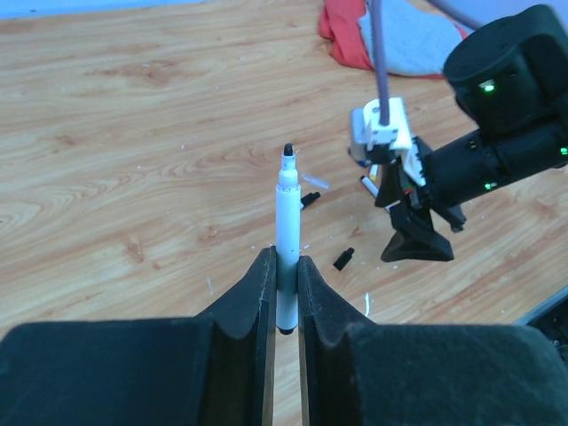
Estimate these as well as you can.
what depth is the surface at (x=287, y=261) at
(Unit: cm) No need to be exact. 13 centimeters
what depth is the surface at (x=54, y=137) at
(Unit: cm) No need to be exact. 44 centimeters
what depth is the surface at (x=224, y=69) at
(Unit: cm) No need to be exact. 56 centimeters
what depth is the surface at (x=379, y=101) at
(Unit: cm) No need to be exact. 26 centimeters
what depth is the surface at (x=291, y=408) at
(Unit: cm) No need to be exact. 37 centimeters
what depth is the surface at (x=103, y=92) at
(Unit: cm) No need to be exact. 49 centimeters
